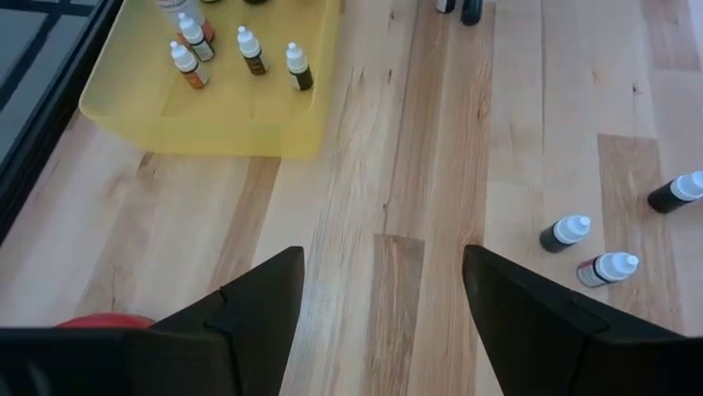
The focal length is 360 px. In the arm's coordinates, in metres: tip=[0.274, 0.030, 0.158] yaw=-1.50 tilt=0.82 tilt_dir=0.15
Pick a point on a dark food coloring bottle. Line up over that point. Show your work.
Dark food coloring bottle: at (249, 48)
Going straight down, the gripper lands at: (386, 331)
Gap right in the picture ≈ -0.113 m
Gap up in the picture ≈ 0.233 m
Picture right, in the arm's axes = (cos(yaw), sin(yaw)) = (cos(-1.50), sin(-1.50)) = (0.071, -0.997)
Picture up, in the arm's axes = (-sin(yaw), cos(yaw)) = (0.997, 0.071)
Move = gap right × picture right + gap up × picture up = -0.113 × (0.071, -0.997) + 0.233 × (0.997, 0.071) = (0.224, 0.129) m
Target = tip + move = (0.274, 0.030) + (0.224, 0.129) = (0.498, 0.159) m
Distance to move = √(0.224² + 0.129²) = 0.258 m
Lined up before moving (within 0.02 m)? 0.258 ≥ 0.02, so no
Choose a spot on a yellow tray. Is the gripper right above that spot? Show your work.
Yellow tray: at (267, 106)
Going straight down, the gripper lands at: (386, 331)
Gap right in the picture ≈ -0.104 m
Gap up in the picture ≈ 0.199 m
Picture right, in the arm's axes = (cos(yaw), sin(yaw)) = (cos(-1.50), sin(-1.50)) = (0.071, -0.997)
Picture up, in the arm's axes = (-sin(yaw), cos(yaw)) = (0.997, 0.071)
Move = gap right × picture right + gap up × picture up = -0.104 × (0.071, -0.997) + 0.199 × (0.997, 0.071) = (0.191, 0.118) m
Target = tip + move = (0.274, 0.030) + (0.191, 0.118) = (0.465, 0.148) m
Distance to move = √(0.191² + 0.118²) = 0.225 m
Lined up (within 0.02 m)? 0.225 ≥ 0.02, so no
